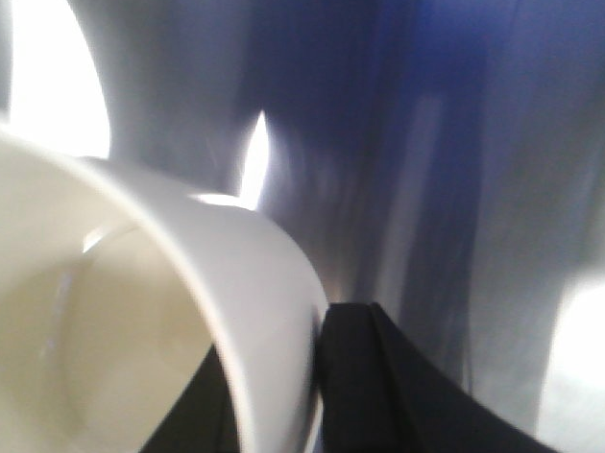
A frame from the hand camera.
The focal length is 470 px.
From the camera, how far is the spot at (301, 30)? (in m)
0.288m
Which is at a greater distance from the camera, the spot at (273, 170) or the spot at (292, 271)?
The spot at (273, 170)
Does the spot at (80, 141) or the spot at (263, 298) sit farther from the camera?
The spot at (80, 141)
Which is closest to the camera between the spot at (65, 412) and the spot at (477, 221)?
The spot at (65, 412)
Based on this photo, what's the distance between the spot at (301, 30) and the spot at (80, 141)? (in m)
0.150m
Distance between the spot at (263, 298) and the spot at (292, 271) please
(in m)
0.023m
